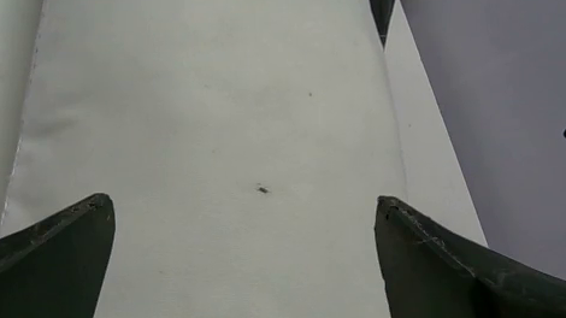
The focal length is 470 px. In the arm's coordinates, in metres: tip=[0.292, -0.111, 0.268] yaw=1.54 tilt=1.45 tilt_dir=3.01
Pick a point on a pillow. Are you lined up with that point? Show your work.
Pillow: at (208, 100)
Spot straight below the gripper: (113, 271)
Offset right in the image ≈ 0.030 m
Offset up in the image ≈ 0.096 m
Image right, in the arm's axes = (cos(yaw), sin(yaw)) = (cos(1.54), sin(1.54)) = (0.031, 1.000)
Image up, in the arm's axes = (-sin(yaw), cos(yaw)) = (-1.000, 0.031)
Move = offset right * image right + offset up * image up = 0.030 * (0.031, 1.000) + 0.096 * (-1.000, 0.031) = (-0.095, 0.033) m
Target = tip + move = (0.292, -0.111) + (-0.095, 0.033) = (0.197, -0.078) m
Length of the move = sqrt((-0.095)^2 + 0.033^2) = 0.101 m
Lined up (within 0.02 m)? 0.101 >= 0.02, so no
